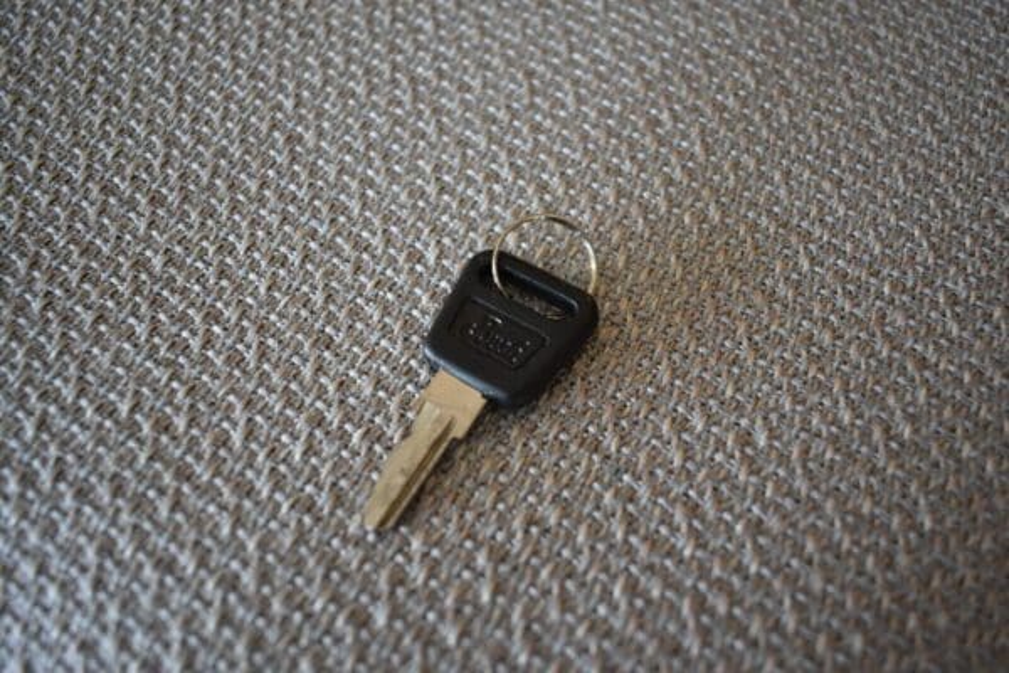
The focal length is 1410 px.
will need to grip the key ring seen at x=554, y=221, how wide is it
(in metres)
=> I'd say 0.021 m.
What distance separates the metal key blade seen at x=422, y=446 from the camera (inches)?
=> Looks like 10.9 in.
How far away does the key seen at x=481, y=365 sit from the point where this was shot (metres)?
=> I'd say 0.284 m.
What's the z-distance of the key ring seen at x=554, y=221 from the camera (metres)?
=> It's 0.303 m away.
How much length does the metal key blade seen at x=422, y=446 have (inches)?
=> That's around 1.3 in.
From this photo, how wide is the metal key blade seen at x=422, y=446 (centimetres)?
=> Maybe 0.7 cm.
